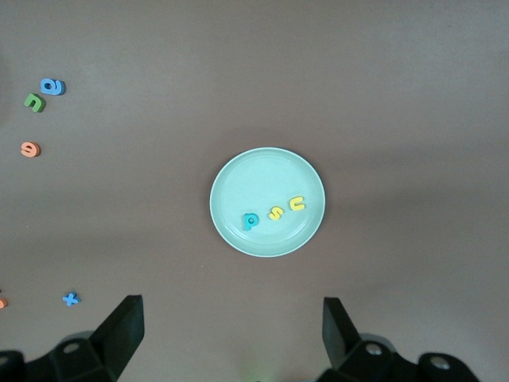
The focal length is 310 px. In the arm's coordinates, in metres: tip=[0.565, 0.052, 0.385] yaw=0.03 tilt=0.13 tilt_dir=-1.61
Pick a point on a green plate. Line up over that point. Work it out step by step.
Green plate: at (262, 177)
Going straight down, the gripper lands at: (249, 173)
Offset right in the picture ≈ 0.023 m
Offset up in the picture ≈ -0.008 m
Picture right, in the arm's axes = (cos(yaw), sin(yaw)) = (cos(0.03), sin(0.03)) = (1.000, 0.030)
Picture up, in the arm's axes = (-sin(yaw), cos(yaw)) = (-0.030, 1.000)
Move = offset right · picture right + offset up · picture up = 0.023 · (1.000, 0.030) + (-0.008) · (-0.030, 1.000) = (0.023, -0.007) m
Target = tip + move = (0.565, 0.052) + (0.023, -0.007) = (0.588, 0.045) m
Distance to move = √(0.023² + (-0.007)²) = 0.024 m
Lined up before moving (within 0.02 m)? 0.024 ≥ 0.02, so no
